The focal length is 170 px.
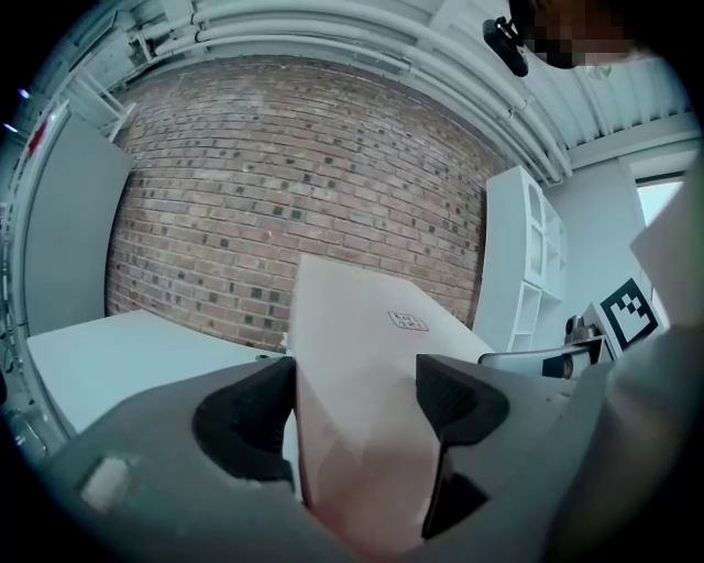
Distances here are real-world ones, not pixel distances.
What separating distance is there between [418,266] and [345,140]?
71.9 centimetres

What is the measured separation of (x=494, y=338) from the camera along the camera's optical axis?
690mm

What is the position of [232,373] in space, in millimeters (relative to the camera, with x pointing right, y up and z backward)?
(-48, -38, -52)

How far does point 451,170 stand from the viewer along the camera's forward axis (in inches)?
32.41

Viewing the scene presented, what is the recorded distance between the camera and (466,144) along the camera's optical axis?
0.864m

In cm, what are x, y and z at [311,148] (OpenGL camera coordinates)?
(-19.0, 59.4, -64.0)

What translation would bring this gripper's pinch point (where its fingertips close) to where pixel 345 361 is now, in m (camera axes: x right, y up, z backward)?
(-0.012, 0.004, 0.018)

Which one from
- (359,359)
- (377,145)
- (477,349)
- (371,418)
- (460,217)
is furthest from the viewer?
(460,217)

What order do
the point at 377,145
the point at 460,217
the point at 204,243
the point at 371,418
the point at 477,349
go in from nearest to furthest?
1. the point at 371,418
2. the point at 477,349
3. the point at 204,243
4. the point at 377,145
5. the point at 460,217

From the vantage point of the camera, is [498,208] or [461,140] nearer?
[498,208]

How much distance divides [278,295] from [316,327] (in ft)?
1.977

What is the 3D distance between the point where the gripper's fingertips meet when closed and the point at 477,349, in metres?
0.114

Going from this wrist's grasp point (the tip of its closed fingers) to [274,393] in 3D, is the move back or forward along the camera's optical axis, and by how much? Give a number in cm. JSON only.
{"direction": "back", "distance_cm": 4.8}

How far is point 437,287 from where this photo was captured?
0.811 m

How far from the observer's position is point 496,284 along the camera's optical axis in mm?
733

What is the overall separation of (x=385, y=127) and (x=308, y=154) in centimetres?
47.3

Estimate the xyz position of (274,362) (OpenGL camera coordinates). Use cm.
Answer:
(-3.8, -4.1, -7.1)

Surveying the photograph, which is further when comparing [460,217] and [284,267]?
[460,217]

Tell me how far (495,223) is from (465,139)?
0.714 metres

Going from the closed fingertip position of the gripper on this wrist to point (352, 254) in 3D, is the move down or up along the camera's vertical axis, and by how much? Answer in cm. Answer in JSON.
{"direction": "up", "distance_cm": 15.4}

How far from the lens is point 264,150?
59.0 centimetres

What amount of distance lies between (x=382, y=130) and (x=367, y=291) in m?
0.999

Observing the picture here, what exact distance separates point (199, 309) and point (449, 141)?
66.23 inches

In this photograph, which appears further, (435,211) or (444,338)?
(435,211)

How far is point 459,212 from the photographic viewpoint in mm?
838

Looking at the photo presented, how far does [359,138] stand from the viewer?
687mm

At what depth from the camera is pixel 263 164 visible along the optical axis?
0.595 metres
